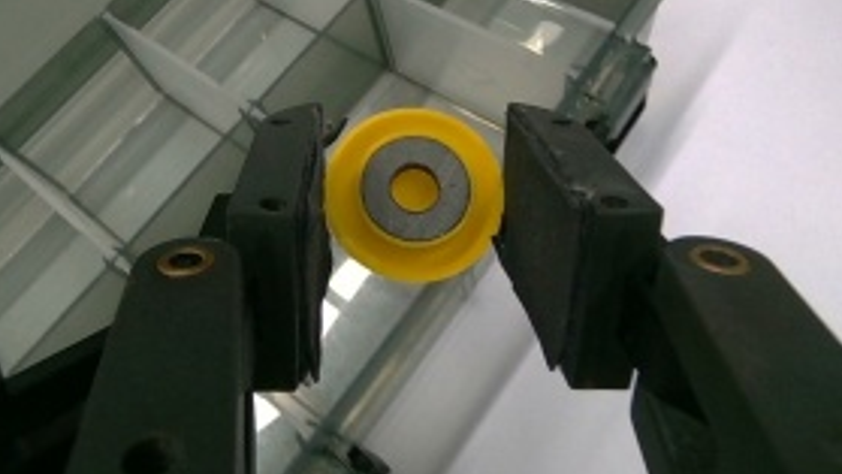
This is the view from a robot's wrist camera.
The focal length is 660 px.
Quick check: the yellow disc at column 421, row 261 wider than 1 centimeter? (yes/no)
yes
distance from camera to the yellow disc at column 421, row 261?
roughly 9.1 centimeters
